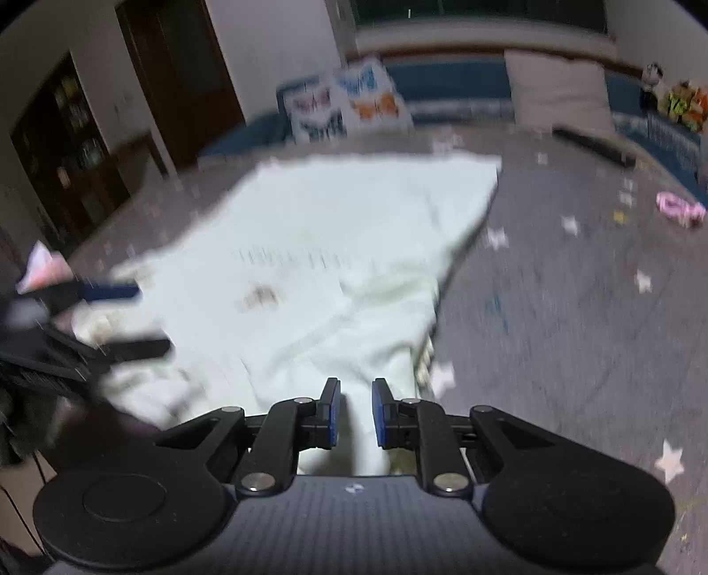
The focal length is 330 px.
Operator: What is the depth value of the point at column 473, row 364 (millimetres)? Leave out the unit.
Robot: 193
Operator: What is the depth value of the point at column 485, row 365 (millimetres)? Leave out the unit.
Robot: 191
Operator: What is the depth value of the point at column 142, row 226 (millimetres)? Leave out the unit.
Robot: 522
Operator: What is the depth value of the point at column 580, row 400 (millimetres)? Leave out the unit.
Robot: 156
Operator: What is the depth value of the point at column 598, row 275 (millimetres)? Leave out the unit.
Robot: 216
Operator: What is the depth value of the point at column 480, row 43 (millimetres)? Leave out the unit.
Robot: 1576
